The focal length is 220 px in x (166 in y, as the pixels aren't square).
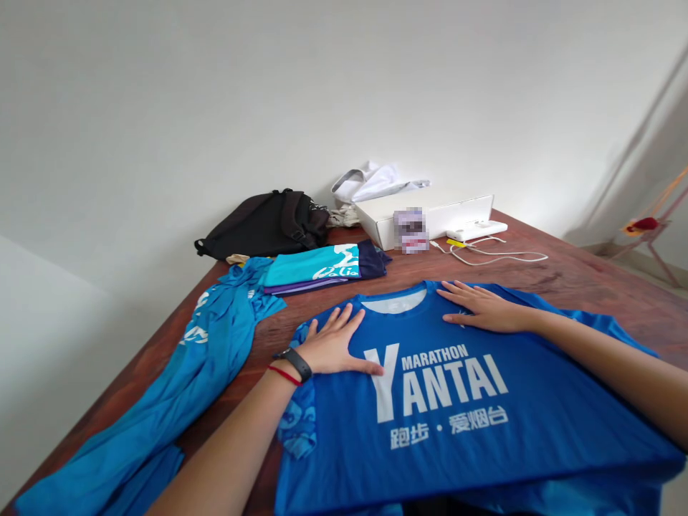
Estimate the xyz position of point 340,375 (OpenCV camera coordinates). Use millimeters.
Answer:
(-4, 238, 345)

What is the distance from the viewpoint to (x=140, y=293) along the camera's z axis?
52.63 inches

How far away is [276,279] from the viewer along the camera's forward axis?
54.6 cm

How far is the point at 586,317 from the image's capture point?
32.1cm

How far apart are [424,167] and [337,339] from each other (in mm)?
868

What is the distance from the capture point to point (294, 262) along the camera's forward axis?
0.592 m

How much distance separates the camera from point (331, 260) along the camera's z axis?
56.8cm

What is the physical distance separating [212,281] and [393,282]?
21.03 inches

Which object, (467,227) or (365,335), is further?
(467,227)

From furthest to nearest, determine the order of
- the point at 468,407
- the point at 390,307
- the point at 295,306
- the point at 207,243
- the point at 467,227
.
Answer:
the point at 207,243 > the point at 467,227 > the point at 295,306 > the point at 390,307 > the point at 468,407

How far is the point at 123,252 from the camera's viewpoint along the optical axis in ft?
4.209

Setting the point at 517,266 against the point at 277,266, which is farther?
the point at 277,266

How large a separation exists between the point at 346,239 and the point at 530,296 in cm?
56.5

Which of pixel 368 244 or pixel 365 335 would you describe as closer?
pixel 365 335

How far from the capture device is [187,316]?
57.7 cm

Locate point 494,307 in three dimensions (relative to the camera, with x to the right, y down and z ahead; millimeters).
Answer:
(239, 102, 332)

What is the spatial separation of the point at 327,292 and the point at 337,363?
0.228 meters

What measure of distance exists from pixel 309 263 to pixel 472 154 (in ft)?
2.739

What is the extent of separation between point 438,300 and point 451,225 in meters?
0.303

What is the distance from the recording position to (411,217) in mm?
535

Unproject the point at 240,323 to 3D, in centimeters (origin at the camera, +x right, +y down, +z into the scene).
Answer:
(-21.1, 17.9, 48.1)

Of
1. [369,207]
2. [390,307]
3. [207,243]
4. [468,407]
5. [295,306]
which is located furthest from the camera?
[207,243]

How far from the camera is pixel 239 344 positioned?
436 mm
